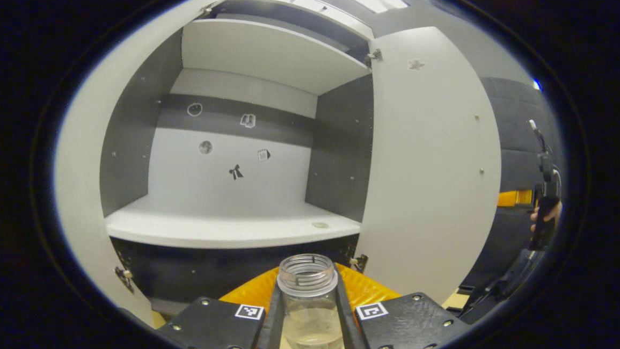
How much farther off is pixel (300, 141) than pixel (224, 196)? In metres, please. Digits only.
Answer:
0.127
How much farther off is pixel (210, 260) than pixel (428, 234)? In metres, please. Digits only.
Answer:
0.167
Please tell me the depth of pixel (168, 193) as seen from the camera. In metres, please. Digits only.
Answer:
0.362
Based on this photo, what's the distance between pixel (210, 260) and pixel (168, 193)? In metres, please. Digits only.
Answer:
0.261
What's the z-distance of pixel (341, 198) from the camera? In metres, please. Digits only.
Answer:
0.453
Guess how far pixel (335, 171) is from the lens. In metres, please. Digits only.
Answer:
0.489
